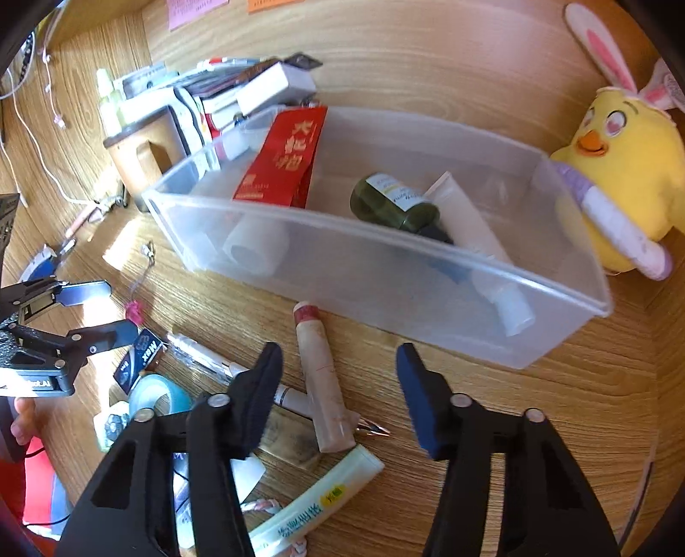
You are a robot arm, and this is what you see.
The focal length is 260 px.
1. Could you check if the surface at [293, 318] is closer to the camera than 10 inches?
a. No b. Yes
b. Yes
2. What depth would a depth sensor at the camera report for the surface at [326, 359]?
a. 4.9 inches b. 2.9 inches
a. 4.9 inches
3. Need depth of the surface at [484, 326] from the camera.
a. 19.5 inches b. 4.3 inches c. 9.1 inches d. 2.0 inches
b. 4.3 inches
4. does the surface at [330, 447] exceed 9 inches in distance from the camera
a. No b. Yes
a. No
